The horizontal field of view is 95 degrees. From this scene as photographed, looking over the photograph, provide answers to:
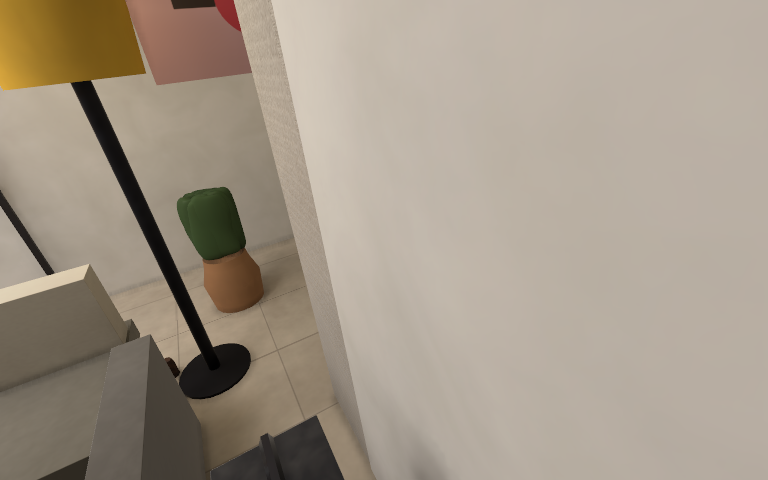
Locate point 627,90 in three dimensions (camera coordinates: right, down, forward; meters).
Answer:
(0.117, -0.072, 0.172)

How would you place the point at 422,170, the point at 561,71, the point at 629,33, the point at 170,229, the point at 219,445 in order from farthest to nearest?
the point at 170,229
the point at 219,445
the point at 422,170
the point at 561,71
the point at 629,33

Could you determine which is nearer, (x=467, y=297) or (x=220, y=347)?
(x=467, y=297)

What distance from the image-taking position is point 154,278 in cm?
275.4

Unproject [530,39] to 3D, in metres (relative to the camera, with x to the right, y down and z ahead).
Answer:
(0.085, -0.117, 0.208)

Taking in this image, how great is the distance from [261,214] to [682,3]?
10.008 ft

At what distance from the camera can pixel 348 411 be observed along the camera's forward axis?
1.457m

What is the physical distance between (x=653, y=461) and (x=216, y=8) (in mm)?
1786

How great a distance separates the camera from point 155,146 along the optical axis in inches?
95.93

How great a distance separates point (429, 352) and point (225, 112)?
8.629ft

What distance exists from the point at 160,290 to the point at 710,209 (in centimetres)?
310.2

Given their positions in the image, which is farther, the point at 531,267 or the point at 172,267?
the point at 172,267

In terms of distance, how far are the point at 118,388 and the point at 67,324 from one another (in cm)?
39.2

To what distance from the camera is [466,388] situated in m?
0.420

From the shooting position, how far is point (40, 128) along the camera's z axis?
212.7cm

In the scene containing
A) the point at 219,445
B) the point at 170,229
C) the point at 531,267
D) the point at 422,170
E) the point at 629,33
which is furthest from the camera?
the point at 170,229

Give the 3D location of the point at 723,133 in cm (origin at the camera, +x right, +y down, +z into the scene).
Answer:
(13.9, -4.4, 14.6)

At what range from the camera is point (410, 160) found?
0.368 metres

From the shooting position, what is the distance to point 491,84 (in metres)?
0.243

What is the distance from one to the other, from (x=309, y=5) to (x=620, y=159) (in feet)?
1.473

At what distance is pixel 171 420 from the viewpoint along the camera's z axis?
4.093 ft

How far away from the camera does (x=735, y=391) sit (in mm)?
172

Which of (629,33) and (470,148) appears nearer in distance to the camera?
(629,33)
